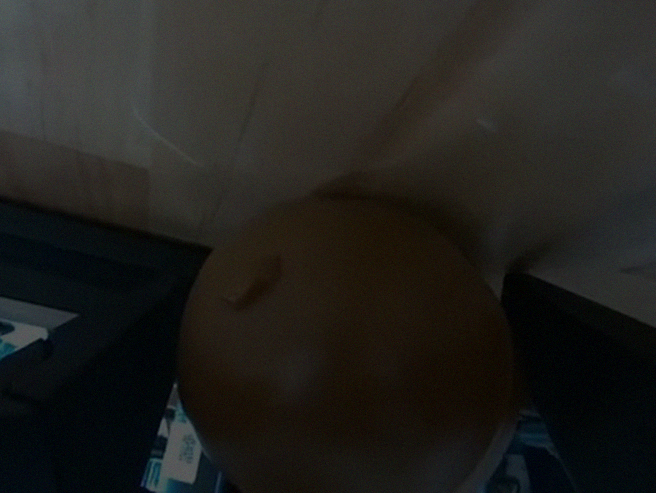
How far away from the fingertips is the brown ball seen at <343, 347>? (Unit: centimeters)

3.6cm

